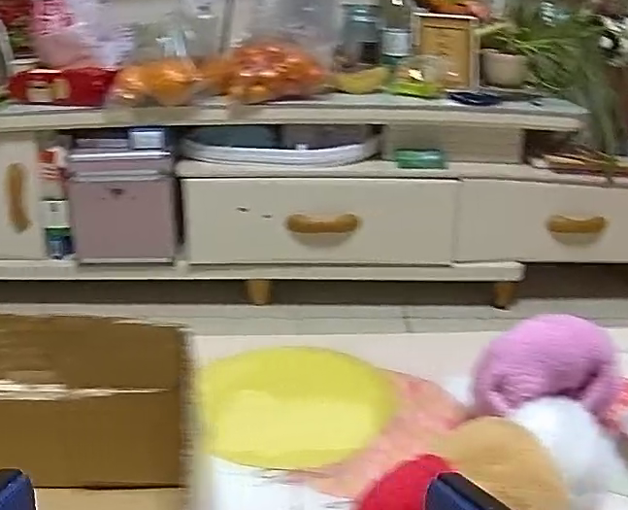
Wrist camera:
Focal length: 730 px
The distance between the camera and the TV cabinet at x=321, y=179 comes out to one thousand one hundred thirty-seven millimetres.
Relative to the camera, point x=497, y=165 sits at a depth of one thousand one hundred seventy-one millimetres.
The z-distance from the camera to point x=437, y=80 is one thousand one hundred eighty-one millimetres.
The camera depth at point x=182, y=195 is one thousand one hundred fifty-one millimetres.
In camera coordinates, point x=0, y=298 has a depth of one thousand three hundred twenty millimetres.
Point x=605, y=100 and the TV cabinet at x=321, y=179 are five hundred twenty-two millimetres apart.
